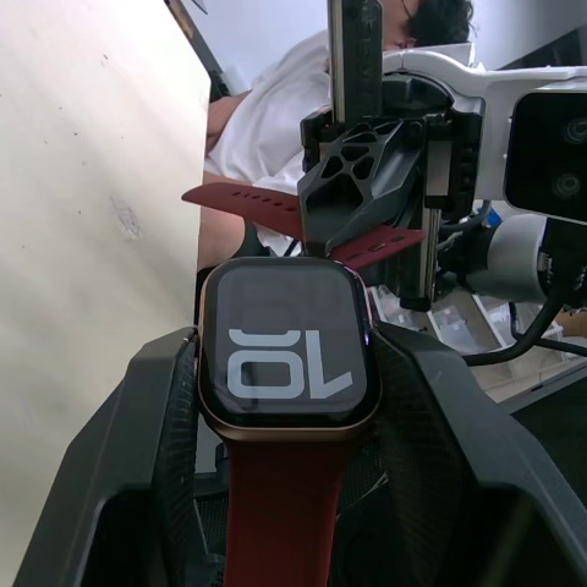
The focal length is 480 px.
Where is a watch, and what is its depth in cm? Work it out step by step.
Location: (289, 378)
Opposite edges: (207, 422), (371, 422)
Size in the image = 371 - 207 = 164 px
Physical size ≈ 2.8 cm
Distance from the camera = focal length × physical size / size in the image = 480 × 2.8 / 164 = 8.2 cm
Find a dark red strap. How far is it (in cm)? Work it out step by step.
Location: (286, 486)
Opposite edges: (229, 513), (336, 516)
Size in the image = √((336 - 229)² + (516 - 513)²) = 107 px
Physical size ≈ 2.1 cm
Distance from the camera = focal length × physical size / size in the image = 480 × 2.1 / 107 = 9.4 cm
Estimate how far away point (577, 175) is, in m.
0.143
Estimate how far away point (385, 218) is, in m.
0.123
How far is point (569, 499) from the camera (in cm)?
5.8
